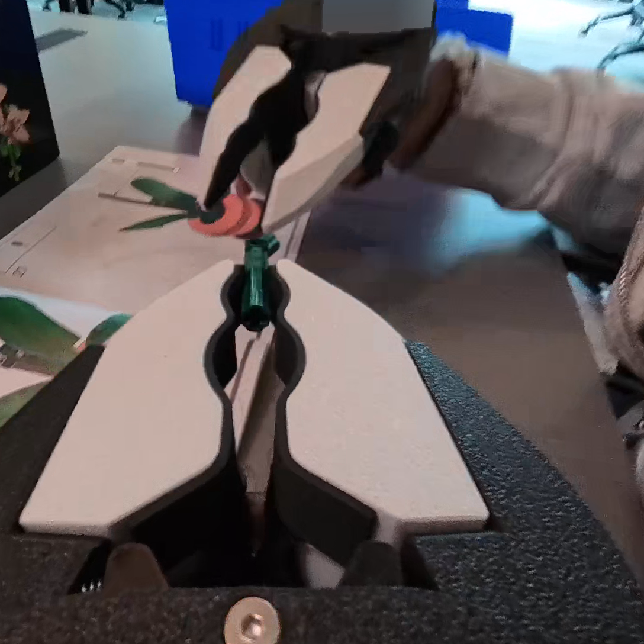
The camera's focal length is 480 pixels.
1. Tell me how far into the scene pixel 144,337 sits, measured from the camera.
That's 9.4 cm.
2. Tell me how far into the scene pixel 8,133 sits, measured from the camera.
That's 29.2 cm.
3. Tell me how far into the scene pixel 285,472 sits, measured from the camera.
That's 7.4 cm.
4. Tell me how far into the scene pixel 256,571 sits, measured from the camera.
That's 16.4 cm.
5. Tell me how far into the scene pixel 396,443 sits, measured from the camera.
That's 7.8 cm.
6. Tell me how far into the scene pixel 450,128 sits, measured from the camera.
That's 27.8 cm.
